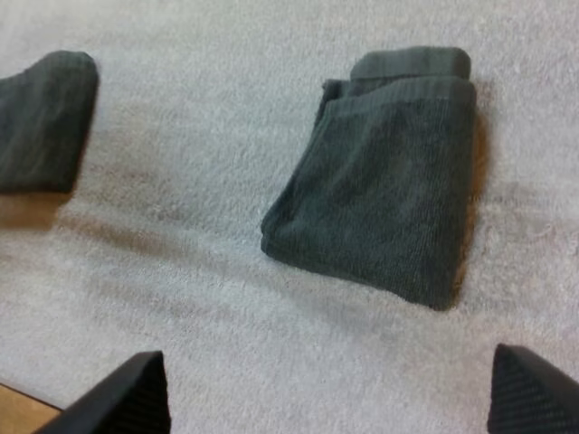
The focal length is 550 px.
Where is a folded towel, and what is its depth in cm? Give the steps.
Pixel: (389, 182)
Edge pixels: (351, 279), (423, 46)
Span in the image = √((423 − 351)² + (279 − 46)²) = 244 px
Actual span ≈ 15.3 cm
Distance = focal length × actual span ÷ span in the image = 550 × 15.3 ÷ 244 = 34.5 cm
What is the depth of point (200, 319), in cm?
39.9
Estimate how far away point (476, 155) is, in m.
0.337
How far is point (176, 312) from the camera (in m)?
0.411
